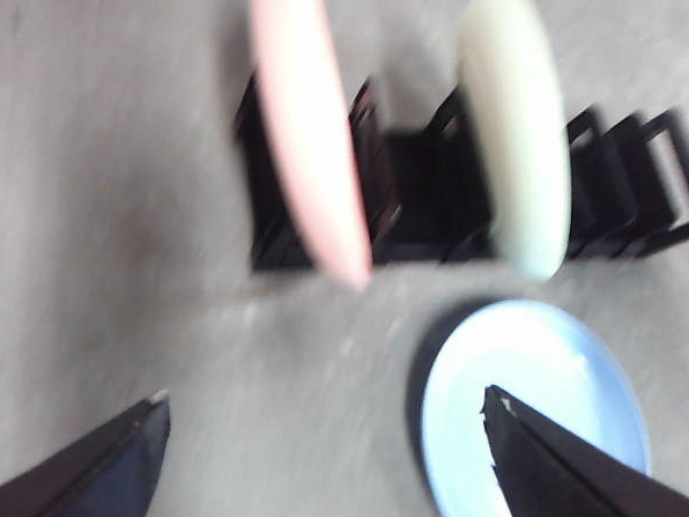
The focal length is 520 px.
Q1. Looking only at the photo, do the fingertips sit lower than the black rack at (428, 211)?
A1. Yes.

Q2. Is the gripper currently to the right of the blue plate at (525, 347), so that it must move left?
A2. No.

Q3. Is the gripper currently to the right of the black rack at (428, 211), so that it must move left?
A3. No.

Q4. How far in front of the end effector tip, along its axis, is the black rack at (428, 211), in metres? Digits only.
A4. 0.313

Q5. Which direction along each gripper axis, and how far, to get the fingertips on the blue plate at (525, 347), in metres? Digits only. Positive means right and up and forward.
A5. 0.162, -0.134, 0.281

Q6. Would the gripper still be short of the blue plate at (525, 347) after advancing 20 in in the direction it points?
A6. No.

